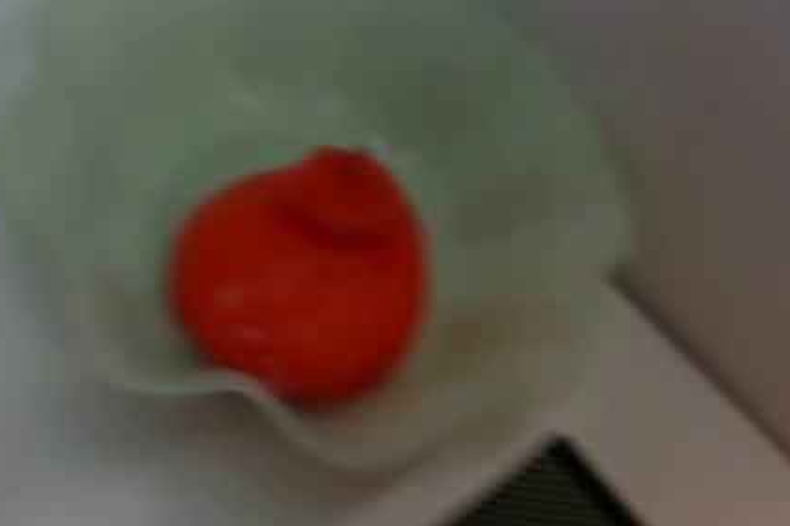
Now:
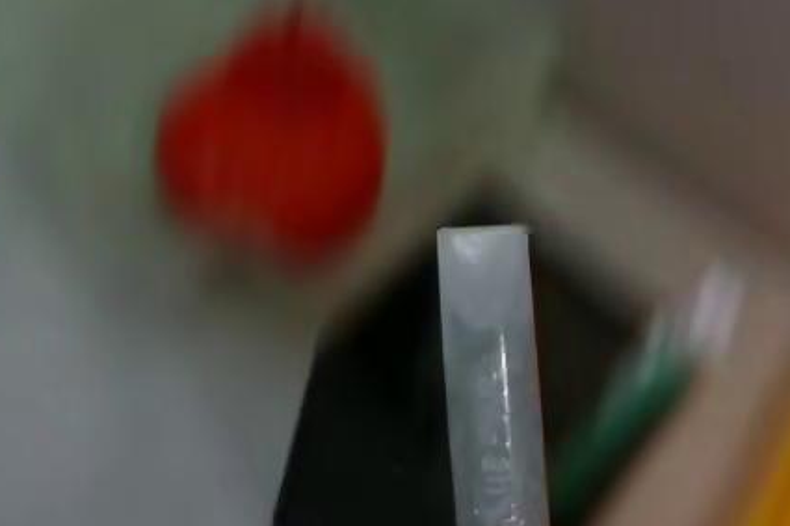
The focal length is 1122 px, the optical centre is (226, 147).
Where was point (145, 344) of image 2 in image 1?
[89, 525]
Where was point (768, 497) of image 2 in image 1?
out of view
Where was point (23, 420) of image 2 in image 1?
out of view
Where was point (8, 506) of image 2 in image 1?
out of view
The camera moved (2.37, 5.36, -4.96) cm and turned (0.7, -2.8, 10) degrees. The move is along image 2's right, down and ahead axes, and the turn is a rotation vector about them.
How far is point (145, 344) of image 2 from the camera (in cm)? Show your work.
In image 1: (89, 525)
Lens distortion: small
With the camera's turn undone = (89, 525) rotated by (-0.7, 2.8, -10) degrees = (212, 552)
Shift in y = 552 − 344 = 208 px
Pixels from centre = 552 − 147 = 405 px
Depth = (focal length × move down − pixels from centre × move ahead) ÷ shift = (1122 × 5.36 − 405 × (-4.96)) ÷ 208 = (6013.92 − (-2008.8)) ÷ 208 = 8022.72 ÷ 208 = 38.6 cm
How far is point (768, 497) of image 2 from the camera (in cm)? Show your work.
In image 1: out of view, so can't triangulate
Depth by eye ≈ 37.2 cm
